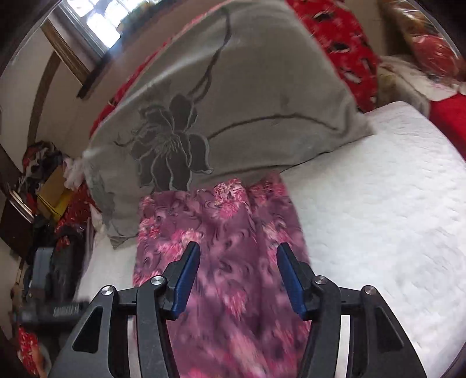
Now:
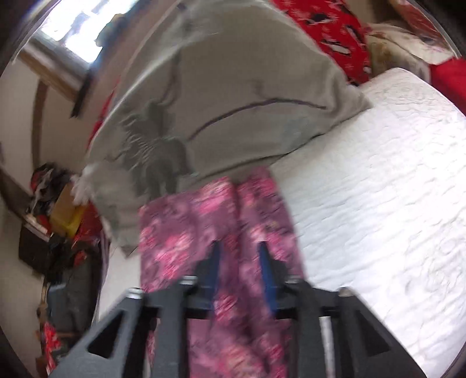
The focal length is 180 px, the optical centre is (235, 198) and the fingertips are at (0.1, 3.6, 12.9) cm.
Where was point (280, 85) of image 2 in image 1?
[302, 102]
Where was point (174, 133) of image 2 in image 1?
[196, 128]
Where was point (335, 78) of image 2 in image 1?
[348, 104]
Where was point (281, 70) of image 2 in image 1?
[306, 90]
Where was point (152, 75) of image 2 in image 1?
[185, 69]
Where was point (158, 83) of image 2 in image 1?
[190, 78]
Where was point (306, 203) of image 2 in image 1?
[313, 209]
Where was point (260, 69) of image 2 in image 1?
[289, 85]
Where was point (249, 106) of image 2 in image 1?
[272, 117]
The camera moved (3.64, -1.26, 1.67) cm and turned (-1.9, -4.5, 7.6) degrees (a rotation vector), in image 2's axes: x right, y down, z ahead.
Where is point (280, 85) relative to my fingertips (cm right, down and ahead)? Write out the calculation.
Match in image 1: (302, 102)
Lens distortion: too large to triangulate
Estimated depth: about 19.3 cm
Right of the camera: about 5.7 cm
Down from the camera: about -14.6 cm
From the fingertips = (right, down, depth) - fingertips = (5.7, -14.6, 19.3) - (0.1, 3.6, 12.9) = (5.6, -18.2, 6.4) cm
Between the fingers? no
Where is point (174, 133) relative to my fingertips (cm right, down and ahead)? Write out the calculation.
Match in image 1: (196, 128)
Lens distortion: too large to triangulate
Estimated depth: about 25.3 cm
Right of the camera: about -9.5 cm
Down from the camera: about -10.1 cm
From the fingertips = (right, down, depth) - fingertips = (-9.5, -10.1, 25.3) - (0.1, 3.6, 12.9) = (-9.6, -13.7, 12.4) cm
Between the fingers? no
